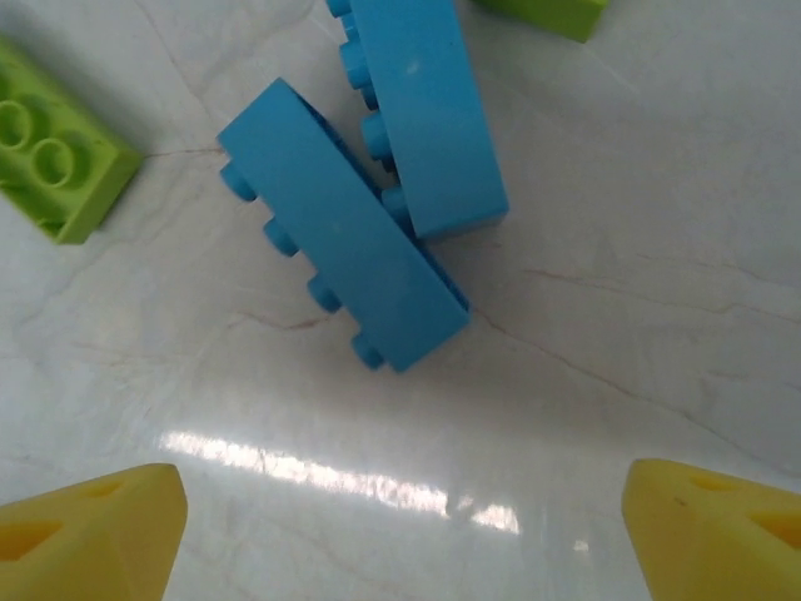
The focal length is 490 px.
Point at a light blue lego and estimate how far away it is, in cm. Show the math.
Location: (290, 162)
Edges: (243, 111), (431, 351)
Size in the image = √((431 - 243)² + (351 - 111)²) = 305 px
Physical size ≈ 6.3 cm
Distance = focal length · physical size / size in the image = 490 · 6.3 / 305 = 10.1 cm
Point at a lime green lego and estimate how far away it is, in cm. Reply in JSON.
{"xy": [65, 168], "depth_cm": 13.5}
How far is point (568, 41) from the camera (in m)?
0.12
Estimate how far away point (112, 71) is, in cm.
13.9
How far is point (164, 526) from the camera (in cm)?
8.7
